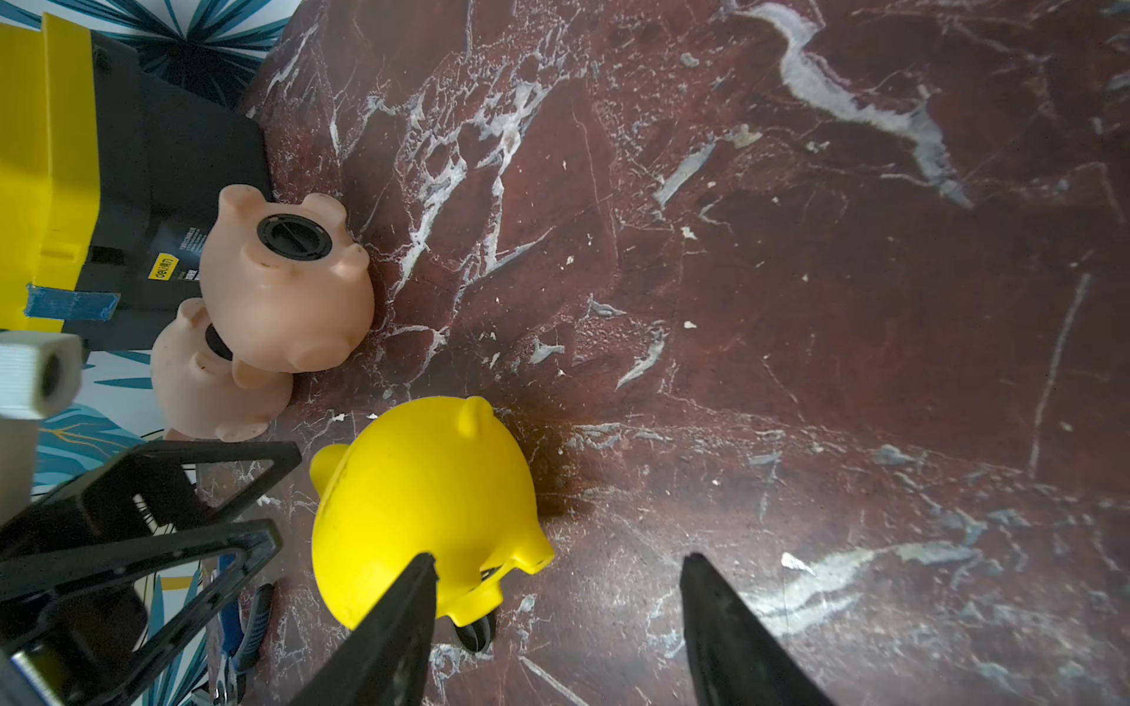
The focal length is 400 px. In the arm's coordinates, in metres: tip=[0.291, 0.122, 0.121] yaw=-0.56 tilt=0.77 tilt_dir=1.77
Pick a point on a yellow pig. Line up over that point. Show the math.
Yellow pig: at (422, 507)
Going straight down, the gripper lands at: (689, 477)
Error right in the picture ≈ -0.086 m
Error up in the picture ≈ -0.007 m
Picture right, in the arm's axes = (cos(yaw), sin(yaw)) = (cos(-0.56), sin(-0.56)) = (0.847, -0.531)
Picture up, in the arm's axes = (-sin(yaw), cos(yaw)) = (0.531, 0.847)
Move = error right · picture right + error up · picture up = -0.086 · (0.847, -0.531) + (-0.007) · (0.531, 0.847) = (-0.077, 0.040) m
New position = tip + move = (0.291, 0.122) + (-0.077, 0.040) = (0.214, 0.162) m
Distance to move = √((-0.077)² + 0.040²) = 0.087 m
Lined up already (within 0.02 m)? 0.087 ≥ 0.02, so no
